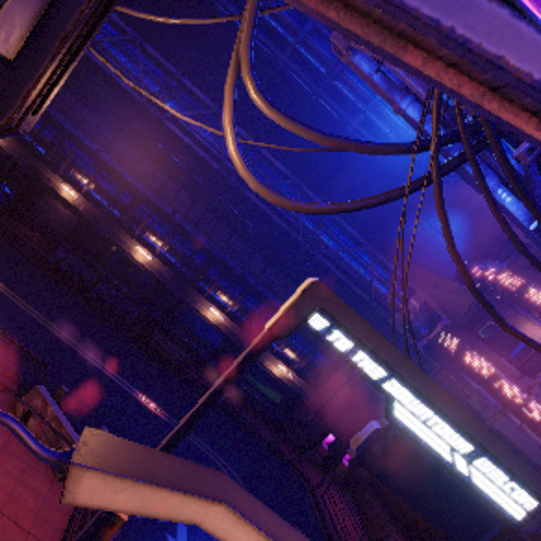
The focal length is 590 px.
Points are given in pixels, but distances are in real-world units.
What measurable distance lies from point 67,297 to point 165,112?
10305 millimetres

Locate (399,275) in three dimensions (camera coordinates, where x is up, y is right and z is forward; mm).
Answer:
(-526, 6208, 32077)

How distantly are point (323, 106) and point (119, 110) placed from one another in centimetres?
1117

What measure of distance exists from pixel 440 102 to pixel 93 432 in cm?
837

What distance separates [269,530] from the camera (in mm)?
2618

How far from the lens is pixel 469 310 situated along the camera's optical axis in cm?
3851

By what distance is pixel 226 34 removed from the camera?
138ft

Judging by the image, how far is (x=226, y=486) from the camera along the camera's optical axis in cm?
269

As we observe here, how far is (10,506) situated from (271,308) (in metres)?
22.8

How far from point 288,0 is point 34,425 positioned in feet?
47.5

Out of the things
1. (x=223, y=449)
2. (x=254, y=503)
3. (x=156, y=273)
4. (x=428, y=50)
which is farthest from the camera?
(x=156, y=273)

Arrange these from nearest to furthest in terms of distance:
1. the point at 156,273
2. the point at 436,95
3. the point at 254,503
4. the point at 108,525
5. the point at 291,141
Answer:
the point at 254,503
the point at 108,525
the point at 436,95
the point at 156,273
the point at 291,141

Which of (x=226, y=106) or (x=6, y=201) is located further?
(x=6, y=201)

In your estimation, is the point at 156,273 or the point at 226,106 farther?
the point at 156,273

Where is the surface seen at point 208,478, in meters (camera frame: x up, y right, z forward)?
(-0.99, -0.29, 2.68)

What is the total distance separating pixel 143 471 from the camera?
98.8 inches

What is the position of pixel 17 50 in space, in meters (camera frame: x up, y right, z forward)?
(1.09, -1.29, 3.01)

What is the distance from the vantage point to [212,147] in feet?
98.4

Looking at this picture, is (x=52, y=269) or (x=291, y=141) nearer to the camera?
(x=52, y=269)

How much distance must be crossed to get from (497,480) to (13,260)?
2144 centimetres

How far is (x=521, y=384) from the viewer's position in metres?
35.2

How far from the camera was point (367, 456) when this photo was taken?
905cm

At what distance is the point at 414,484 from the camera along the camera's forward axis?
9202 millimetres
